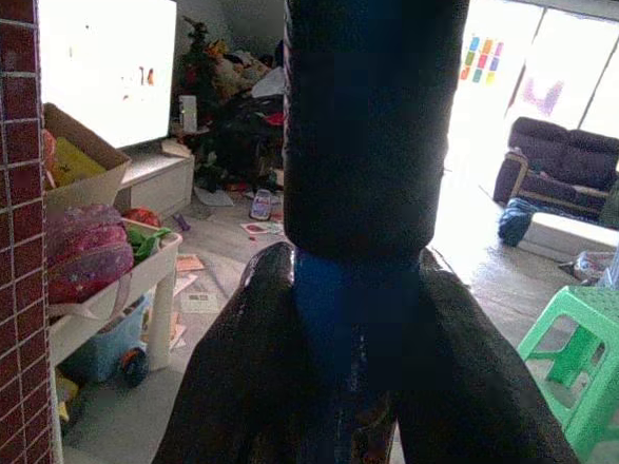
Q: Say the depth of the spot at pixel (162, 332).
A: ~1.126 m
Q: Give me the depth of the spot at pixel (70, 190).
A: ~0.856 m
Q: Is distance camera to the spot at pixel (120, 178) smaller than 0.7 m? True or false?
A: False
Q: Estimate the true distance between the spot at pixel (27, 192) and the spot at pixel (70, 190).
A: ~0.373 m
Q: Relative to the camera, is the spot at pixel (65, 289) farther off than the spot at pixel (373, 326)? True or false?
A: True
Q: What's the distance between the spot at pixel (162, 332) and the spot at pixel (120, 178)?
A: ~0.415 m
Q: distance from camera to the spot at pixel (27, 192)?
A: ~0.513 m
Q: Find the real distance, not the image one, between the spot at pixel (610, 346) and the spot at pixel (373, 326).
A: ~1.304 m
